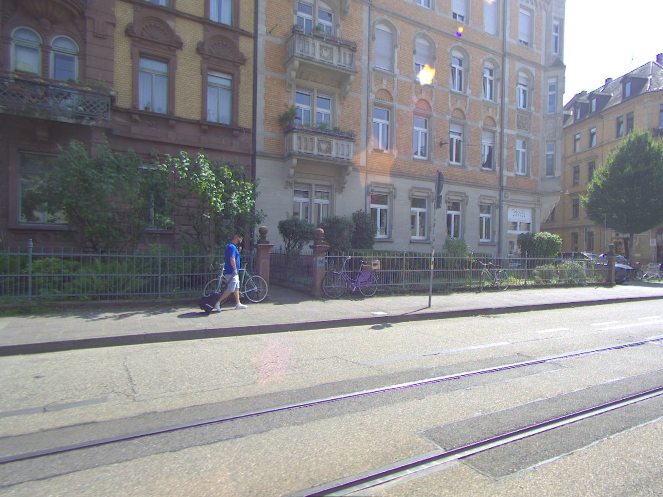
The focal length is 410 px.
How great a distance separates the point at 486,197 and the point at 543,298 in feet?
39.7

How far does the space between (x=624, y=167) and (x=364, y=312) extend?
2375 centimetres

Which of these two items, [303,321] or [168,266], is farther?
[168,266]

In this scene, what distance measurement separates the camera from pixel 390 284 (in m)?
12.7

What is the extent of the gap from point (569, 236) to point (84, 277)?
49366mm

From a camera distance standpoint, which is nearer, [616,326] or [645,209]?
[616,326]

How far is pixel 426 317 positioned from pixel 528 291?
6144 mm

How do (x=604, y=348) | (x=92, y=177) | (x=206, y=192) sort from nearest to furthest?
(x=604, y=348), (x=206, y=192), (x=92, y=177)

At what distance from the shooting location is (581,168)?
1732 inches

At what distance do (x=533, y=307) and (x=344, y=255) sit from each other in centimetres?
584

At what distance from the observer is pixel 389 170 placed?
65.1 ft

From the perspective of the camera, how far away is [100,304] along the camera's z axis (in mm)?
8930

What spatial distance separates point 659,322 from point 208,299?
9.89m

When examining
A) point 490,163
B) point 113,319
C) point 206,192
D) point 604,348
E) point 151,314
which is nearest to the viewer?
point 604,348

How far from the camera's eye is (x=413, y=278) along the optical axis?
45.0 feet

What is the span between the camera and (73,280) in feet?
29.6

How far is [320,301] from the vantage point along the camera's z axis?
10.4 meters

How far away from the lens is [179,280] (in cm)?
1134

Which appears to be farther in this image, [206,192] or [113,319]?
[206,192]

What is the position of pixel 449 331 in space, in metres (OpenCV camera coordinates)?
(2.26, 1.52, 7.73)

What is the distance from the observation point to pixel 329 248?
42.0ft

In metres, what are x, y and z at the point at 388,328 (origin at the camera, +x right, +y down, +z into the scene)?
(1.16, 1.54, 8.13)

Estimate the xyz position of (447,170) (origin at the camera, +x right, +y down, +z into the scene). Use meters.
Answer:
(6.26, -4.06, 21.80)
